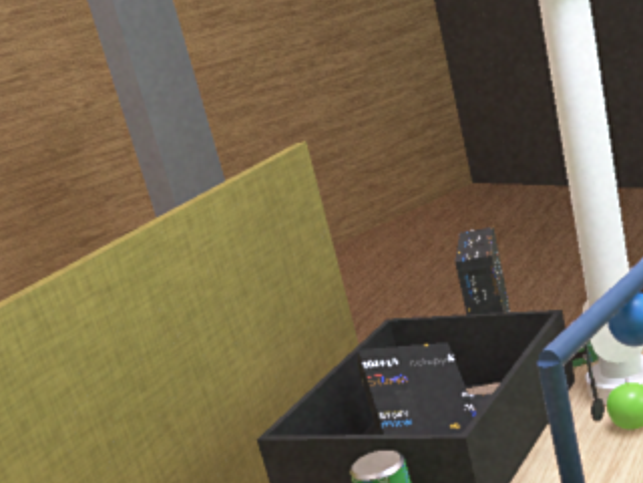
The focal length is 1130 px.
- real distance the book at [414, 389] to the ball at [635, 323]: 0.5 metres
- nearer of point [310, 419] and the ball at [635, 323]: The ball at [635, 323]
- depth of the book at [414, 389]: 1.6 metres
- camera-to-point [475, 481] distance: 1.4 metres
